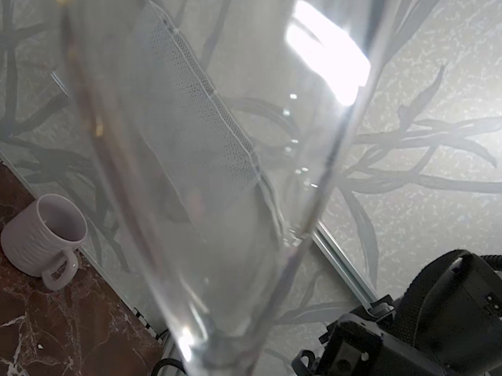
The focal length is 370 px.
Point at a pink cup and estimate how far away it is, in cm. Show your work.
Position in the image: (42, 237)
Edge pixels: (20, 212), (77, 268)
Span in pixels = √((77 − 20)² + (268 − 212)²) = 80 px
Physical span ≈ 11.6 cm
Distance = focal length × physical span / span in pixels = 370 × 11.6 / 80 = 53.6 cm
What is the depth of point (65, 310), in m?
0.597
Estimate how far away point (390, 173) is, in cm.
66.5
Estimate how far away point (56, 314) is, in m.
0.576
